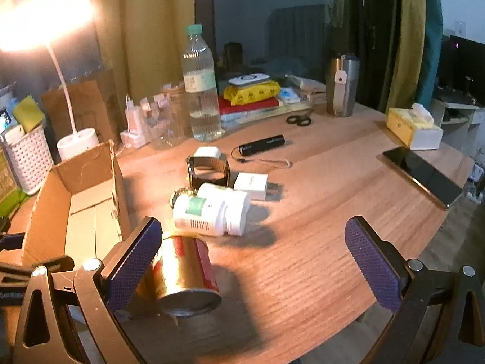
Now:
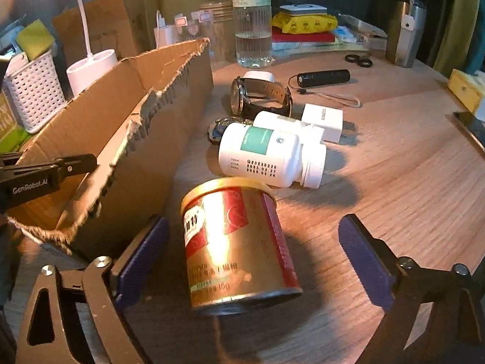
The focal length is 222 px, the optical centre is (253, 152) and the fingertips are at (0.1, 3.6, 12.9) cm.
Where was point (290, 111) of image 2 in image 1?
[228, 180]
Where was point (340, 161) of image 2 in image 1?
[264, 214]
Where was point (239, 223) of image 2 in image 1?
[179, 255]
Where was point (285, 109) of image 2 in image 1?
[224, 179]
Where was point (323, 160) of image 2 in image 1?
[239, 217]
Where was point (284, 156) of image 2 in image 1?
[213, 216]
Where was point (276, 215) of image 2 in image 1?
[206, 252]
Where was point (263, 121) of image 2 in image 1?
[203, 191]
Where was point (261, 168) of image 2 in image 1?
[199, 224]
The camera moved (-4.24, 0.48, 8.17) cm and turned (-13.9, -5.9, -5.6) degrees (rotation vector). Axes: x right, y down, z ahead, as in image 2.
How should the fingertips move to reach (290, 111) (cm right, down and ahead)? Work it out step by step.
In image 1: (228, 180)
Lens distortion: small
Without the rotation = (228, 180) rotated by (13.9, 5.9, 5.6) degrees = (251, 124)
Shift in x = 251 − 290 = -39 px
Pixels from centre = 251 − 253 = -2 px
Depth = (focal length × move right − pixels from centre × move ahead) ÷ shift = (222 × (-4.24) − (-2) × 8.17) ÷ (-39) = (-941.28 − (-16.34)) ÷ (-39) = -924.94 ÷ (-39) = 23.7 cm
Right of the camera = (x − centre x) × depth ÷ focal length = (290 − 253) × 23.7 ÷ 222 = 3.9 cm
Down from the camera = (y − centre y) × depth ÷ focal length = (111 − 152) × 23.7 ÷ 222 = -4.4 cm
Offset = (right, down, depth) − fingertips = (3.9, -4.4, 23.7) − (0.1, 3.6, 12.9) = (3.8, -8.0, 10.8) cm
Is that point where the fingertips would close? no
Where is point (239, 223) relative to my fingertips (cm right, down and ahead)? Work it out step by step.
In image 1: (179, 255)
Lens distortion: too large to triangulate
Estimated depth ≈ 9.3 cm
Right of the camera = (x − centre x) × depth ÷ focal length = (239 − 253) × 9.3 ÷ 222 = -0.6 cm
Down from the camera = (y − centre y) × depth ÷ focal length = (223 − 152) × 9.3 ÷ 222 = 3.0 cm
Offset = (right, down, depth) − fingertips = (-0.6, 3.0, 9.3) − (0.1, 3.6, 12.9) = (-0.7, -0.6, -3.6) cm
Is that point where the fingertips would close? maybe
